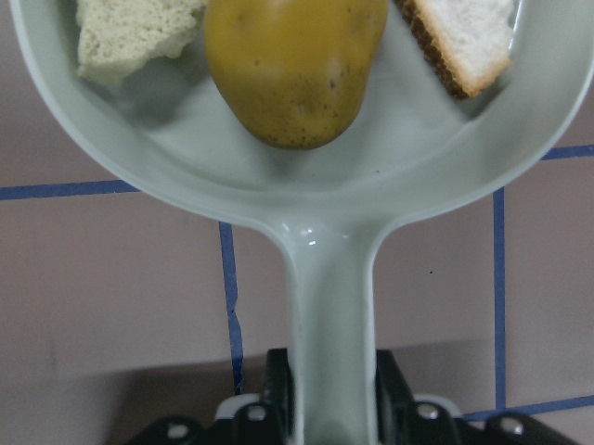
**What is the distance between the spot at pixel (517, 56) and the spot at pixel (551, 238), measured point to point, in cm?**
25.7 cm

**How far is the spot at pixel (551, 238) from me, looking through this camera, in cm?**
I'd estimate 38.5 cm.

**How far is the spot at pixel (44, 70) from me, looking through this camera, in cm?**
Estimated at 14.3 cm.

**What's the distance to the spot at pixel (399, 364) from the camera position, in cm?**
Depth: 38.7 cm.

